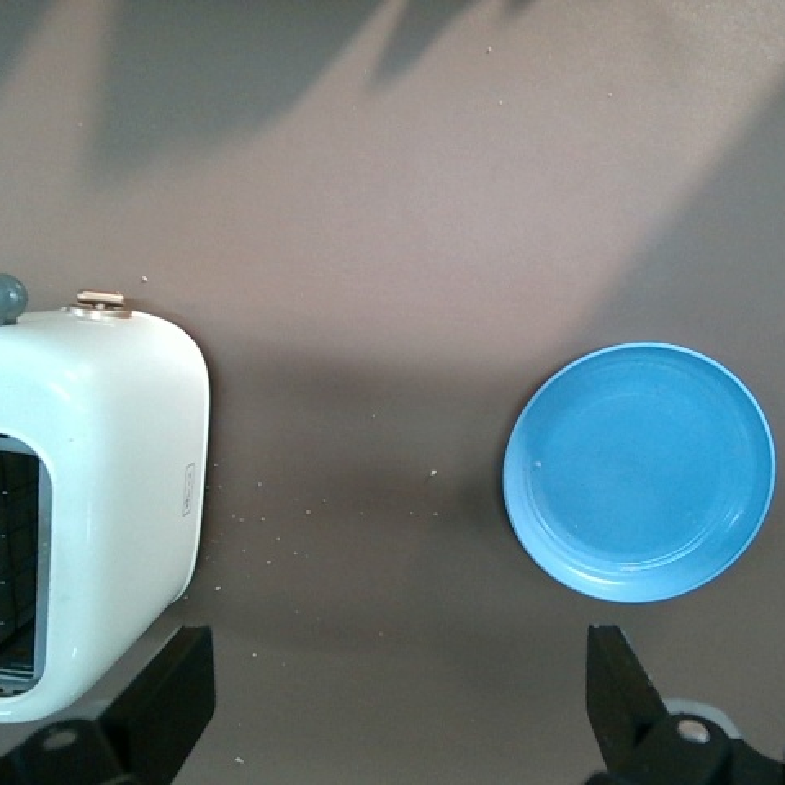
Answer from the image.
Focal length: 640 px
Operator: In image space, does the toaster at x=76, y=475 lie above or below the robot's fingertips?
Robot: Above
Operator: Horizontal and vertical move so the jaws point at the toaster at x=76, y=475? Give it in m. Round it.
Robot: Left by 0.18 m, up by 0.01 m
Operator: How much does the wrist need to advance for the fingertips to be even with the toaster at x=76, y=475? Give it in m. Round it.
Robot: 0.16 m
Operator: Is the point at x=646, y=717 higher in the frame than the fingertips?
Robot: No
